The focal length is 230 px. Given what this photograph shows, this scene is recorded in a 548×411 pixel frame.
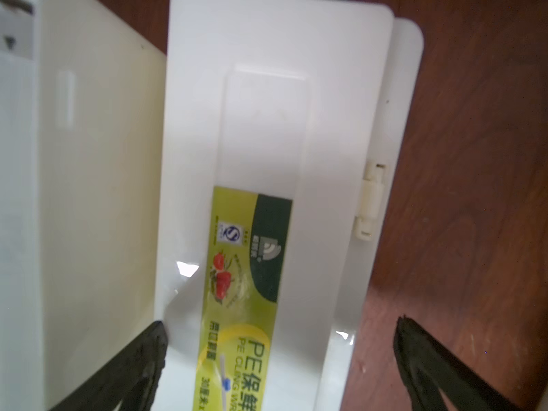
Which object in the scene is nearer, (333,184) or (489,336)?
(333,184)

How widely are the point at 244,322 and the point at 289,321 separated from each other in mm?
17

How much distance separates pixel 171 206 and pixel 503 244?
5.65 inches

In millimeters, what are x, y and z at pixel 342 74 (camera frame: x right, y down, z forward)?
(22, -38, 70)

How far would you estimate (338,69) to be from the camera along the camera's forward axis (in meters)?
0.070

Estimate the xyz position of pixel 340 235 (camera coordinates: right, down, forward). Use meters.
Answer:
(0.023, 0.009, 0.077)

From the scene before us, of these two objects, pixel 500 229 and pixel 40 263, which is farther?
pixel 500 229

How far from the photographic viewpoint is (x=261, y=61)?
7.4 cm

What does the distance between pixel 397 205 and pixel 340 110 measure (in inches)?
2.25

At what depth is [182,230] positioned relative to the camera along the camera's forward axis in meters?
0.085

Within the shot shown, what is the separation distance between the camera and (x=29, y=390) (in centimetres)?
8.2

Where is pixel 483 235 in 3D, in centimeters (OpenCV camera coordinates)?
(9.7, 1.3, 10.0)

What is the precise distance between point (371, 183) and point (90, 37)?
0.100 m

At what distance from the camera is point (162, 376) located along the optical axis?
98 millimetres

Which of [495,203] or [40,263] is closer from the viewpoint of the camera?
[40,263]

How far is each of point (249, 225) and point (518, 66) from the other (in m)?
0.126

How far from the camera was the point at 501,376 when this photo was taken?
0.108 m

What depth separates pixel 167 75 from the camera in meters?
0.077

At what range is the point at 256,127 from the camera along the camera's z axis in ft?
0.249

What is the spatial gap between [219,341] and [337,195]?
2.67 inches

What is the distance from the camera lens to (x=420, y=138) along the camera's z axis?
0.099m
